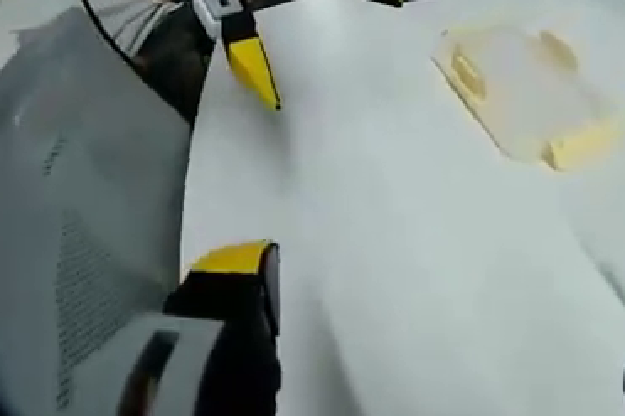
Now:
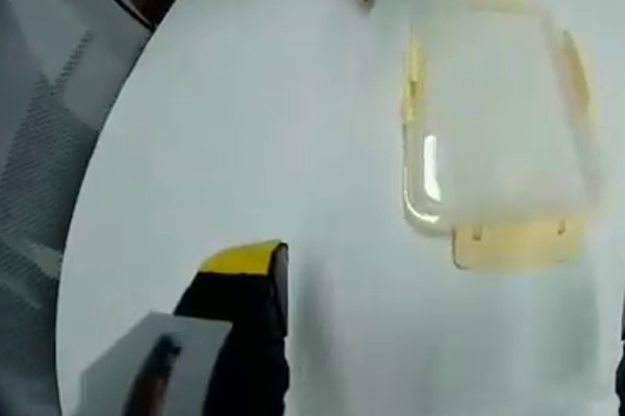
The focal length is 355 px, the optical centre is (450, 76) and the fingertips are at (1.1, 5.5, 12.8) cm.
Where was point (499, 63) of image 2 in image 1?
[505, 62]
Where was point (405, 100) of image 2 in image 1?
[464, 95]
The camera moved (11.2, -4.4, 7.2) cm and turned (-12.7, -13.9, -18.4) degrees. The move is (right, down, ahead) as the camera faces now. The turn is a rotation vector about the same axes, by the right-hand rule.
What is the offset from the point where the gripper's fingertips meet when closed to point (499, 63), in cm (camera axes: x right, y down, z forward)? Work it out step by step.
Same point in image 1: (505, 62)
Lens distortion: small
Without the rotation = (505, 62) rotated by (12.7, 13.9, 18.4) degrees = (616, 13)
Parallax in x = 616 - 499 = 117 px
Pixels from centre = 616 - 450 = 166 px
Depth = (focal length · move right - pixels from centre · move ahead) / parallax = (355 · 11.2 - 166 · 7.2) / 117 = (3976 - 1195.2) / 117 = 2780.8 / 117 = 23.8 cm
Right of the camera = (x - centre x) · depth / focal length = (499 - 450) · 23.8 / 355 = 3.3 cm
Down from the camera = (y - centre y) · depth / focal length = (63 - 76) · 23.8 / 355 = -0.9 cm
From the fingertips = (right, down, depth) - fingertips = (3.3, -0.9, 23.8) - (1.1, 5.5, 12.8) = (2.2, -6.4, 11.0) cm
Between the fingers? no
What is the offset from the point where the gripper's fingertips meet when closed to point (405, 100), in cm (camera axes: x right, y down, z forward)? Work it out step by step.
Same point in image 1: (464, 95)
Lens distortion: small
Without the rotation = (464, 95) rotated by (12.7, 13.9, 18.4) degrees = (558, 34)
Parallax in x = 558 - 405 = 153 px
Pixels from centre = 558 - 450 = 108 px
Depth = (focal length · move right - pixels from centre · move ahead) / parallax = (355 · 11.2 - 108 · 7.2) / 153 = (3976 - 777.6) / 153 = 3198.4 / 153 = 20.9 cm
Right of the camera = (x - centre x) · depth / focal length = (405 - 450) · 20.9 / 355 = -2.6 cm
Down from the camera = (y - centre y) · depth / focal length = (100 - 76) · 20.9 / 355 = 1.4 cm
From the fingertips = (right, down, depth) - fingertips = (-2.6, 1.4, 20.9) - (1.1, 5.5, 12.8) = (-3.7, -4.1, 8.1) cm
Between the fingers? no
